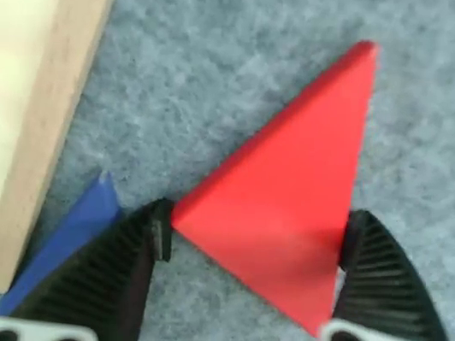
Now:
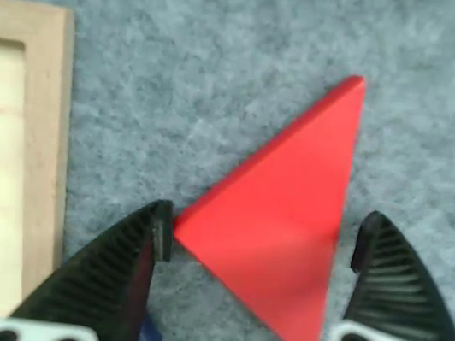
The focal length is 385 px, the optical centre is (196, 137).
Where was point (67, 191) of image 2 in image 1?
[83, 96]
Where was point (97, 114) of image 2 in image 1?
[142, 16]
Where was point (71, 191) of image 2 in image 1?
[87, 97]
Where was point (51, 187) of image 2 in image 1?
[71, 85]
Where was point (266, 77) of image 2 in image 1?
[346, 27]
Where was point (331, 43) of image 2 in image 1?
[428, 9]
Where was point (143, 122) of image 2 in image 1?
[192, 40]
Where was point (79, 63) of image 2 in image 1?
out of view
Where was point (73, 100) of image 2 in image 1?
out of view
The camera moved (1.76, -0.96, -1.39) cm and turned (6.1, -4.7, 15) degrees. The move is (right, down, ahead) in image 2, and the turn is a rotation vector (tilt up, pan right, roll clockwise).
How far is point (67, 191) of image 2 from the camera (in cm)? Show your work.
Same point in image 1: (83, 96)
Lens distortion: small
Corrected for the turn = (83, 96) rotated by (-6.1, 4.7, -15) degrees = (115, 163)
Disparity in x = 115 - 67 = 48 px
Pixels from centre = 115 - 196 = -81 px
Depth = (focal length * move right - pixels from centre * move ahead) / disparity = (385 * 1.76 - (-81) * (-1.39)) / 48 = (677.6 - 112.59) / 48 = 565.01 / 48 = 11.8 cm
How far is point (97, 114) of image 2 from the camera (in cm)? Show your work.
Same point in image 1: (142, 16)
Lens distortion: small
Corrected for the turn = (142, 16) rotated by (-6.1, 4.7, -15) degrees = (151, 74)
Disparity in x = 151 - 97 = 54 px
Pixels from centre = 151 - 196 = -45 px
Depth = (focal length * move right - pixels from centre * move ahead) / disparity = (385 * 1.76 - (-45) * (-1.39)) / 54 = (677.6 - 62.55) / 54 = 615.05 / 54 = 11.4 cm
